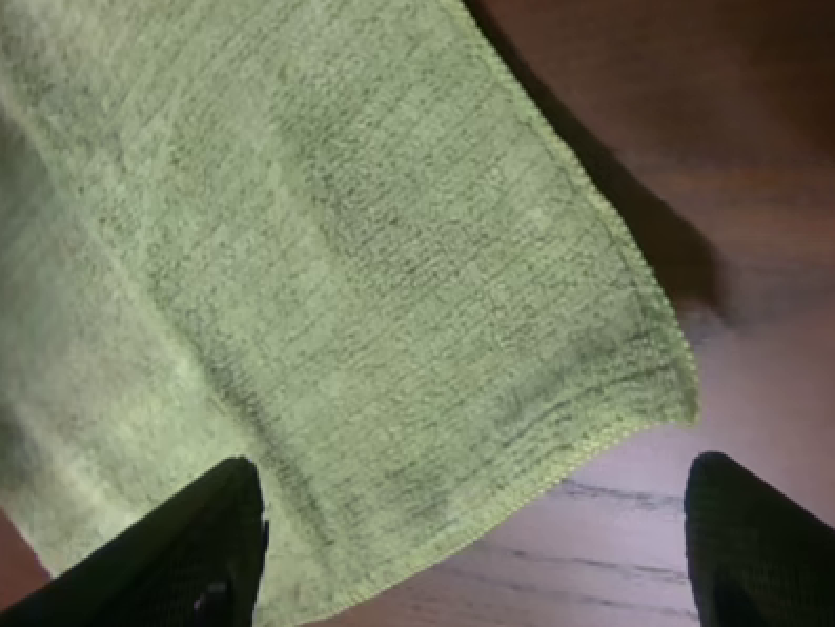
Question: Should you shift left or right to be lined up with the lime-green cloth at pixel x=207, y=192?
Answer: In the photo, the lime-green cloth at pixel x=207, y=192 is found to the left of the gripper.

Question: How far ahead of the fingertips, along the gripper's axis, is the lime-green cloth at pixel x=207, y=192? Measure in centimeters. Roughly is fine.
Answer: Along the gripper's pointing direction, the lime-green cloth at pixel x=207, y=192 lies ahead of the fingertips by 14 centimeters.

